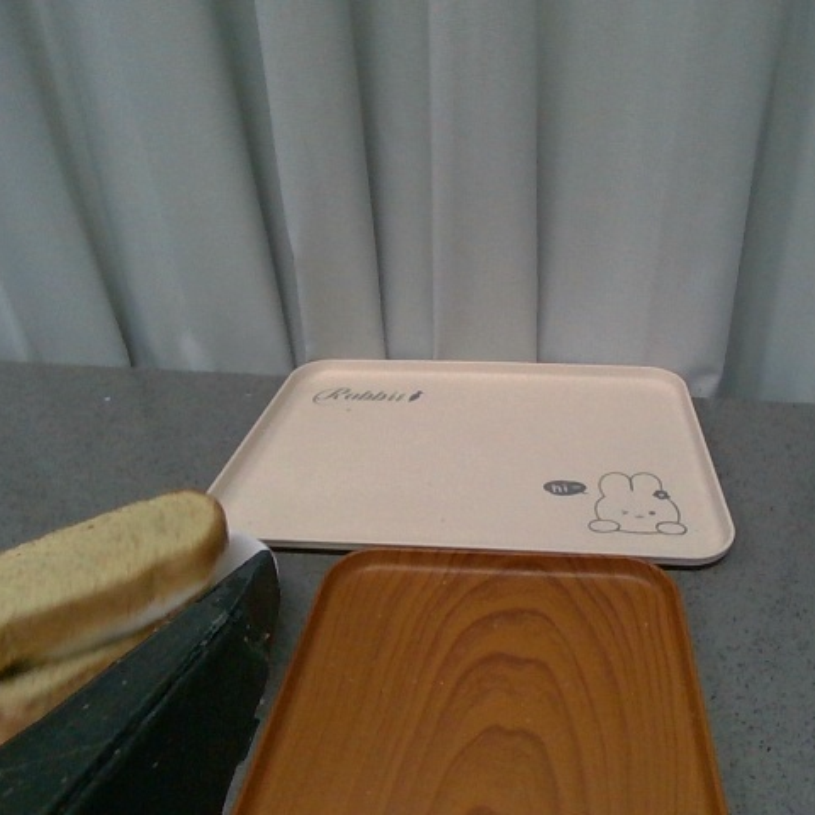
Compared with the jaws, is the toast at [82, 586] on the left or the right?
A: right
B: left
B
How far would the fingers have to move in a straight line to touch the orange wood-grain tray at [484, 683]?
A: 0.294 meters
B: 0.163 meters
A
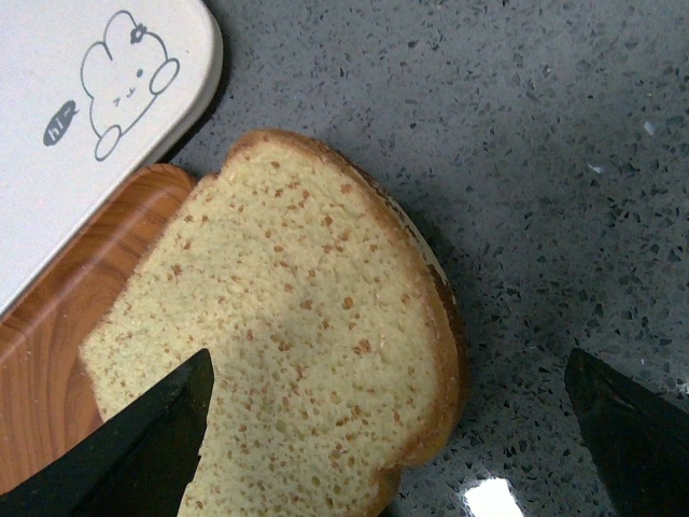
Compared with the jaws, is the orange wood-grain tray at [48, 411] on the left or the right?
A: right
B: left
B
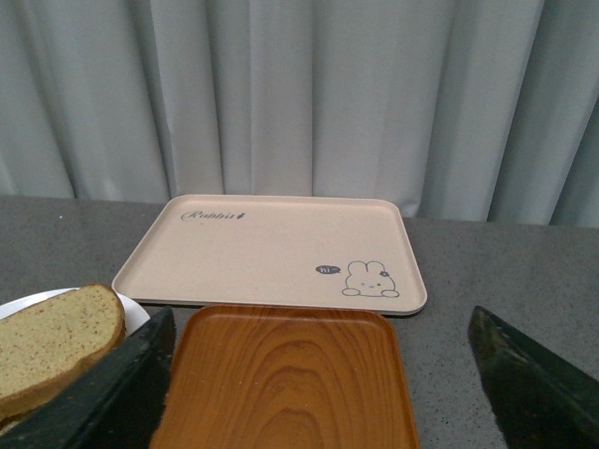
Compared with the jaws, is the orange wood-grain tray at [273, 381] on the left or the right?
A: left
B: right
A
